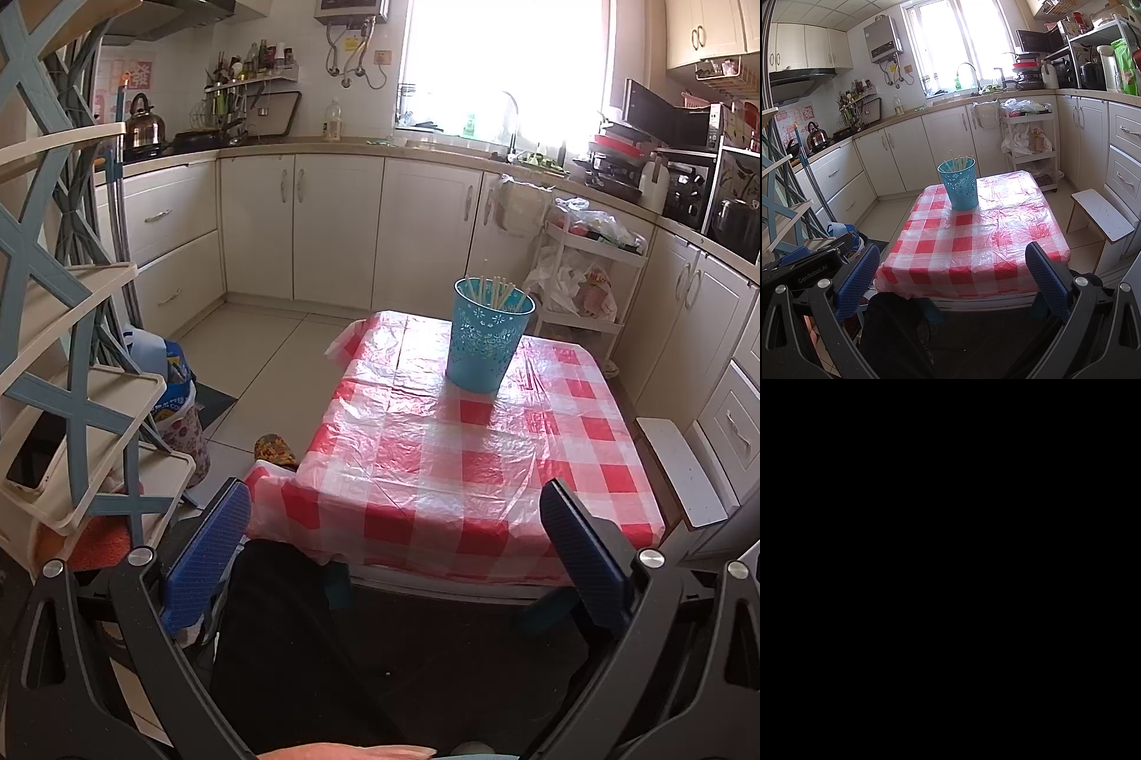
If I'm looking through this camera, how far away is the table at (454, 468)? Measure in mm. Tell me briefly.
452 mm from the camera.
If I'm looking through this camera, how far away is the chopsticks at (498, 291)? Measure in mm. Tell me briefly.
587 mm from the camera.
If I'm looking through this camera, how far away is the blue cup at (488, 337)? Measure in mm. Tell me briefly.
520 mm from the camera.
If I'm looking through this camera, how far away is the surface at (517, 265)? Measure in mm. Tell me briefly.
1312 mm from the camera.
